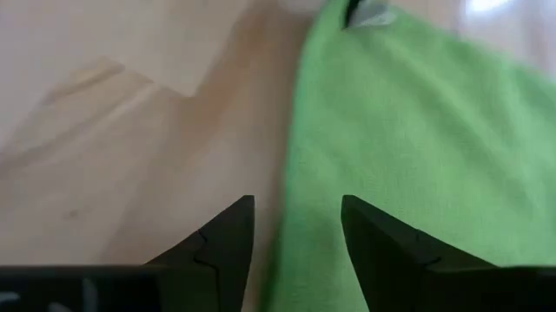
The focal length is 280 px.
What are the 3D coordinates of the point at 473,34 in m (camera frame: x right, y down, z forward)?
(0.143, -0.091, 0.204)

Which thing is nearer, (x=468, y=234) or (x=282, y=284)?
(x=282, y=284)

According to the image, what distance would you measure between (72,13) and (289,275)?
0.471 feet

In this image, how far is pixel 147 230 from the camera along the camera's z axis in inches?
4.00

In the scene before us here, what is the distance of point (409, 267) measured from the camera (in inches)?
2.60

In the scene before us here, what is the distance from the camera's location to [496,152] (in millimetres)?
164

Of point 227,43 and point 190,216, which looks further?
point 227,43

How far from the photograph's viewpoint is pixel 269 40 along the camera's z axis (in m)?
0.147

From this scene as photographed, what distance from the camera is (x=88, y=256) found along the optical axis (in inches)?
3.70

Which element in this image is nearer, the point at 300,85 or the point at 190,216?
the point at 190,216

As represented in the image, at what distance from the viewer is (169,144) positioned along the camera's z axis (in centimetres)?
11.4

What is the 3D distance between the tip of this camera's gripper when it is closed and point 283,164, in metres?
0.023

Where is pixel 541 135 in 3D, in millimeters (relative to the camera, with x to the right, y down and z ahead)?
(175, -15, 184)

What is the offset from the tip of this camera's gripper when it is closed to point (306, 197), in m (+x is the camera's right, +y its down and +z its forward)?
(0.002, -0.002, 0.012)

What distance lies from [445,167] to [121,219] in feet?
0.509

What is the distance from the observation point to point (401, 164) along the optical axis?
0.142 metres

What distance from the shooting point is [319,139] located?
0.132m

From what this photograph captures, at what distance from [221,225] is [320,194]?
0.188 feet

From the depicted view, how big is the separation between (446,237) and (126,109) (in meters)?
0.158

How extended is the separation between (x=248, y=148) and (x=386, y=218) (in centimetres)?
6.4

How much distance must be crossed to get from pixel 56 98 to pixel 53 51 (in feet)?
0.072

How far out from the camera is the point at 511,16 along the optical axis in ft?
0.753

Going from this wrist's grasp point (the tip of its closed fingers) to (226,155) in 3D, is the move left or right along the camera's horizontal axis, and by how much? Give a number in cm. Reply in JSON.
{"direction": "left", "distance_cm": 3.2}

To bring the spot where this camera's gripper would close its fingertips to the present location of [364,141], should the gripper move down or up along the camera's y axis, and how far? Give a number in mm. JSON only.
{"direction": "up", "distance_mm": 27}

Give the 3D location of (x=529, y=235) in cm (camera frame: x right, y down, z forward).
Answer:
(13.8, 4.2, 15.2)
